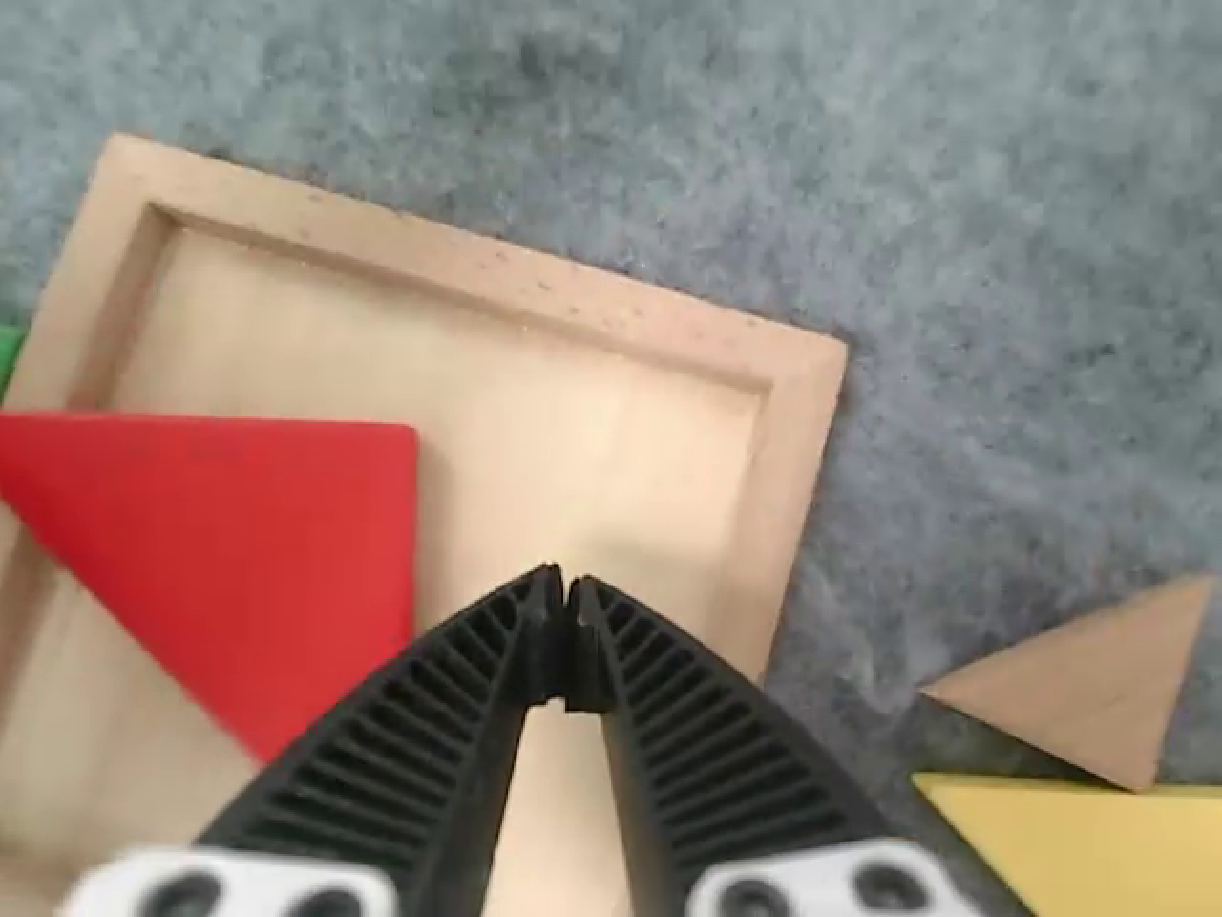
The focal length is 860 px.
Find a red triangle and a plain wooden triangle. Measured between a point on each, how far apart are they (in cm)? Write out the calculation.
Red triangle: pixel (212, 554), depth ≈ 12.7 cm
Plain wooden triangle: pixel (1089, 677), depth ≈ 12.5 cm
Difference across the image ≈ 12.9 cm
Depth difference = 12.7 - 12.5 = 0.2 cm
Straight-line distance = √(difference across the image² + depth difference²) = √(12.9² + 0.2²) = 12.9 cm
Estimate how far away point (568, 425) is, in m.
0.137
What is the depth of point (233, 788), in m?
0.130
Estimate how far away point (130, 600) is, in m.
0.125
